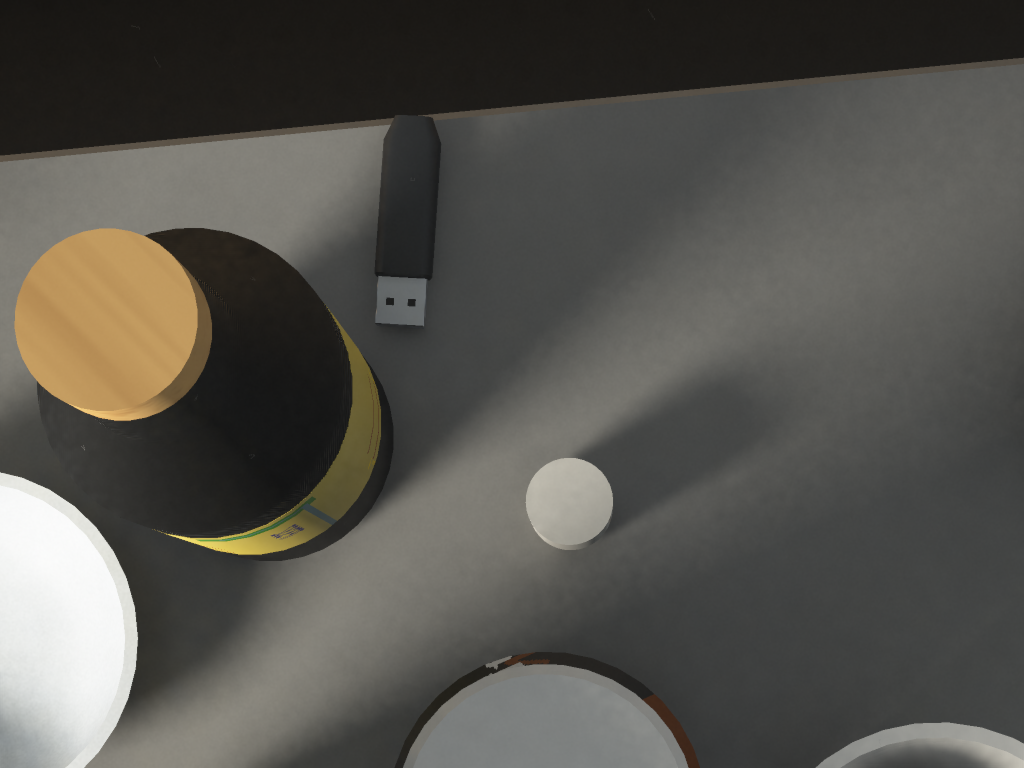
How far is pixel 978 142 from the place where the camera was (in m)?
0.690

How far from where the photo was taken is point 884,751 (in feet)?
1.914

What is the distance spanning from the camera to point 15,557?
0.682m

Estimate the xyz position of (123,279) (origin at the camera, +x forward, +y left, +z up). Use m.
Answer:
(0.459, 0.063, 0.017)

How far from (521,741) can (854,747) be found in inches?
2.63

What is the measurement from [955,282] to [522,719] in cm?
18.9

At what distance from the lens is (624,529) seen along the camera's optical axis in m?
0.683

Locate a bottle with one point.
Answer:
(204, 390)

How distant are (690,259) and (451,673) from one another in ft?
0.382

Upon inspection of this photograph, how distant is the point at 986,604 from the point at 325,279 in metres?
0.179

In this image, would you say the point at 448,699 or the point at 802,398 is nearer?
the point at 448,699

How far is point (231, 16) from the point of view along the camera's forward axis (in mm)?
1385

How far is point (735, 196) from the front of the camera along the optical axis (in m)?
0.690

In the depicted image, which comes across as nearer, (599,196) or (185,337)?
(185,337)

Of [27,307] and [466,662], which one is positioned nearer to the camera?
[27,307]

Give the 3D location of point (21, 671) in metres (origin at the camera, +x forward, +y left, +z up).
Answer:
(0.680, 0.118, -0.069)

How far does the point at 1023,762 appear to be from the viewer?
22.19 inches

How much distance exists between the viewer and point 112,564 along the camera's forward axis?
661mm
